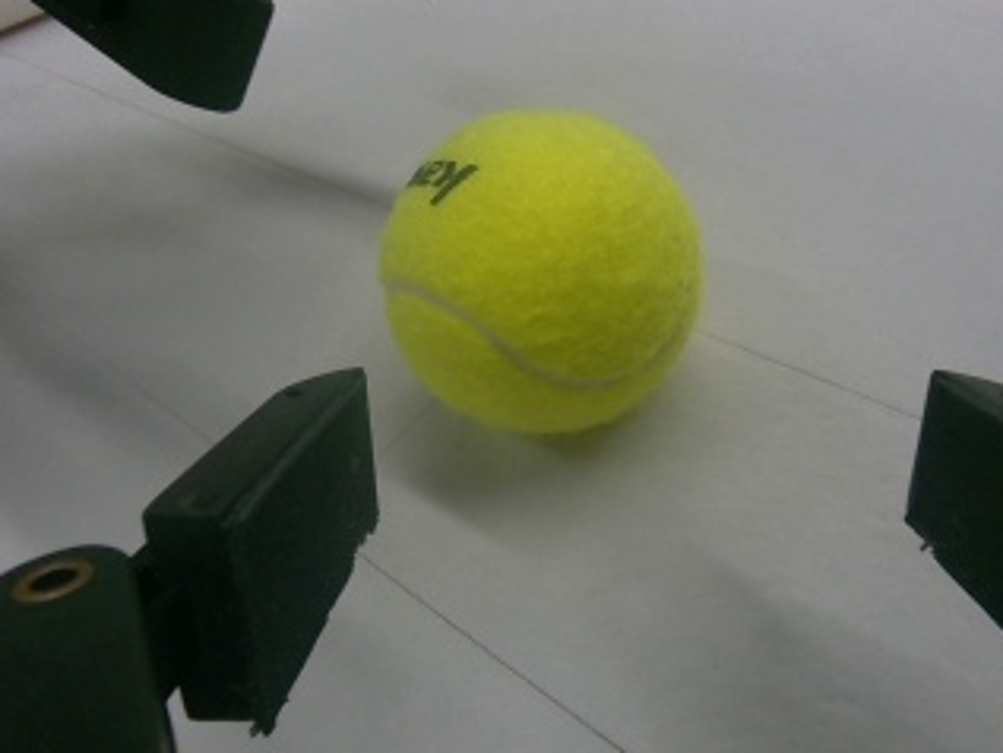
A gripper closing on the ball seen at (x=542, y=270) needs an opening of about 6.1 centimeters.
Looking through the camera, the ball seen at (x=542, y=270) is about 11.5 centimeters away.
